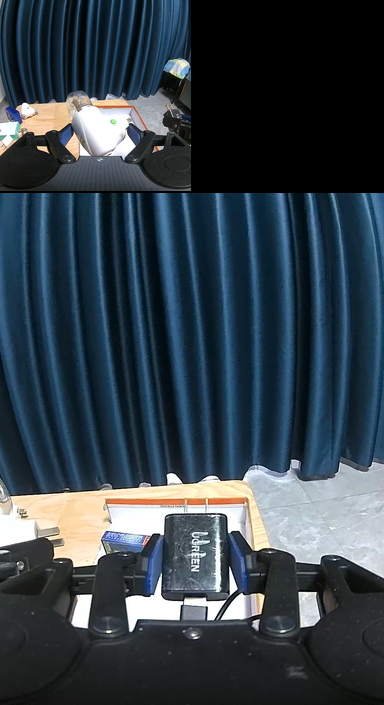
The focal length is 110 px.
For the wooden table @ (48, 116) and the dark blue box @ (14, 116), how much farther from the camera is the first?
10 centimetres
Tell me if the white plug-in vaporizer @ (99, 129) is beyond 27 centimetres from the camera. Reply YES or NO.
NO
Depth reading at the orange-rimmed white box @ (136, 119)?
42 centimetres
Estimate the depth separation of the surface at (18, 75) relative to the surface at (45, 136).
75 centimetres
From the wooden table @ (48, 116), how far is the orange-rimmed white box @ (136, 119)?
36 centimetres
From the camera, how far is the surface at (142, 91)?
131 centimetres
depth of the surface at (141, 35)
93 centimetres
